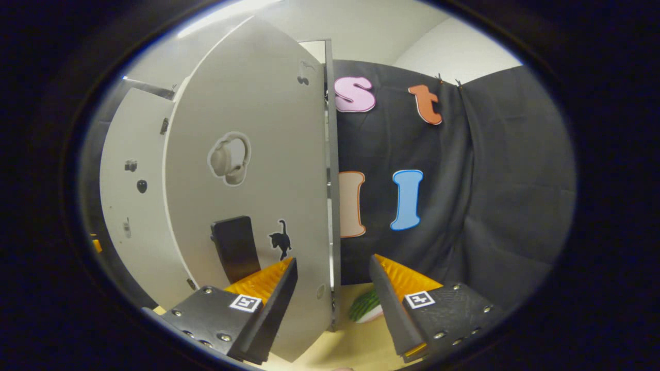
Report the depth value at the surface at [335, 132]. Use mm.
Approx. 298 mm

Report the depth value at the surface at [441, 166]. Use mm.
Approx. 697 mm

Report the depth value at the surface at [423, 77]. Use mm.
Approx. 649 mm

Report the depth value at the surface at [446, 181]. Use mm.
Approx. 698 mm

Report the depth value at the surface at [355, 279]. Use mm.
Approx. 738 mm

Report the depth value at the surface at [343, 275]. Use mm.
Approx. 730 mm

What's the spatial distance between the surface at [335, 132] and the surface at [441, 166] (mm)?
Approx. 682 mm

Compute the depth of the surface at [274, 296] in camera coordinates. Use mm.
Approx. 79 mm

